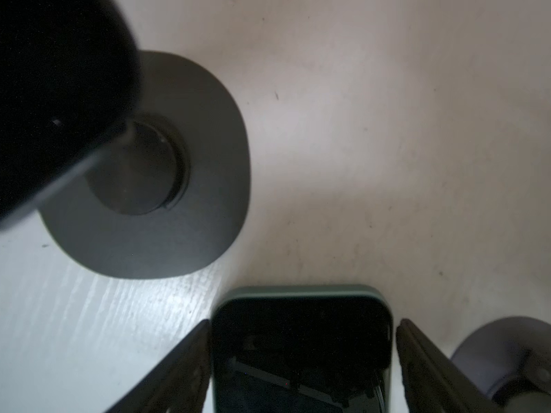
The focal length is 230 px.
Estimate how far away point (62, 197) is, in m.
0.086
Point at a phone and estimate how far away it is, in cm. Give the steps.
Location: (302, 343)
Edge pixels: (212, 349), (391, 349)
Apparent span = 391 − 212 = 179 px
True span ≈ 7.2 cm
Distance = focal length × true span / apparent span = 230 × 7.2 / 179 = 9.3 cm
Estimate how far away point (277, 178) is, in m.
0.093
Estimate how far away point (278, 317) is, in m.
0.091
